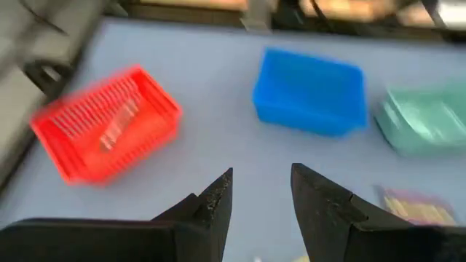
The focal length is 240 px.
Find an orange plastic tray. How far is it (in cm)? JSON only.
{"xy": [70, 124], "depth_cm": 31.9}
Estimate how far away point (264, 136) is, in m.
0.35
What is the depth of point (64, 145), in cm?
30.8
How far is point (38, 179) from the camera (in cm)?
30.3
